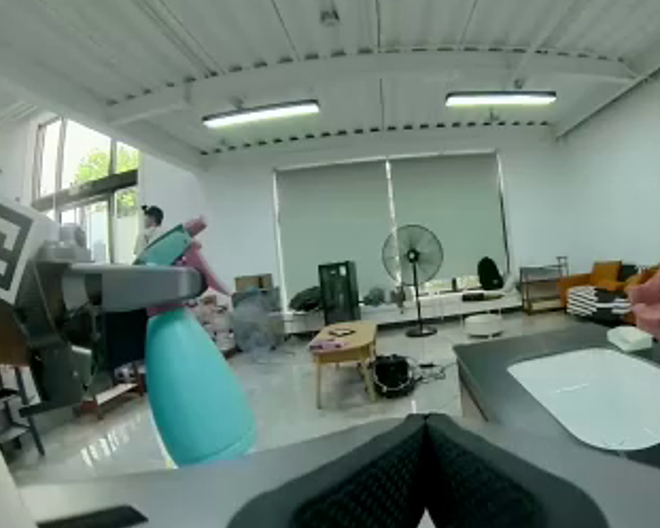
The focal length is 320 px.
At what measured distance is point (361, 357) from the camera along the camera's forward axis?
2302mm

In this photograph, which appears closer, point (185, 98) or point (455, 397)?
point (455, 397)

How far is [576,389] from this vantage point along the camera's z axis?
48.4 cm

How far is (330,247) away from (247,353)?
1.935 m

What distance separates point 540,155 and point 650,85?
83.45 inches

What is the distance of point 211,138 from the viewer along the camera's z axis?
4606 millimetres

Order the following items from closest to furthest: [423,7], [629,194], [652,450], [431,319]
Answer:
[652,450], [423,7], [629,194], [431,319]

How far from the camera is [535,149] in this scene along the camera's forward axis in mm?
4114

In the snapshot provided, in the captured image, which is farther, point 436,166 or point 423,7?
point 436,166

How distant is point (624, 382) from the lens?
42.9 cm

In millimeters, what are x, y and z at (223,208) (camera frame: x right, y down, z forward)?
(-1700, -859, 5182)

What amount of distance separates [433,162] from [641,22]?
3308 millimetres

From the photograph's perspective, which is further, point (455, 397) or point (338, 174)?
point (338, 174)

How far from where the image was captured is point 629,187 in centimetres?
260.8

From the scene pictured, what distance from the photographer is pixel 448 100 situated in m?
2.773

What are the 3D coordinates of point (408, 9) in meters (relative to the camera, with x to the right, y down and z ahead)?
(0.482, -1.969, 2.026)

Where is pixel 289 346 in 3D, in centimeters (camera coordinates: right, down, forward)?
(-57.3, 112.5, 444.2)

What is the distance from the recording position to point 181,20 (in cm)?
212.3

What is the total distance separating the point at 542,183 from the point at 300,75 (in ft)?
12.577

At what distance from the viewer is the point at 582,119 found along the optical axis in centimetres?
321.5

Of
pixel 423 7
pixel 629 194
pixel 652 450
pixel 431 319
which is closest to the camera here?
pixel 652 450

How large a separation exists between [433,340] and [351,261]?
142.5cm

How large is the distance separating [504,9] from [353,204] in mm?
3357
